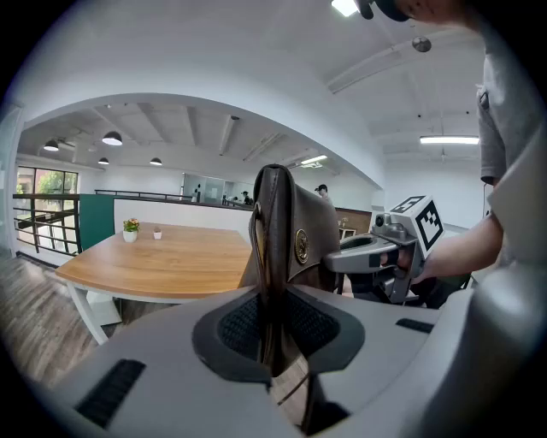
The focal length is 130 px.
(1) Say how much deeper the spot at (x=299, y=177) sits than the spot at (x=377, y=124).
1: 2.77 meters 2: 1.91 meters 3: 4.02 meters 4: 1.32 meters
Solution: 3: 4.02 meters
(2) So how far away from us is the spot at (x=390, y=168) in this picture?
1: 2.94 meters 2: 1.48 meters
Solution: 1: 2.94 meters
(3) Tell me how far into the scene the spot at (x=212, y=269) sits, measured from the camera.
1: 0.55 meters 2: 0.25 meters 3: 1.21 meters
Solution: 1: 0.55 meters
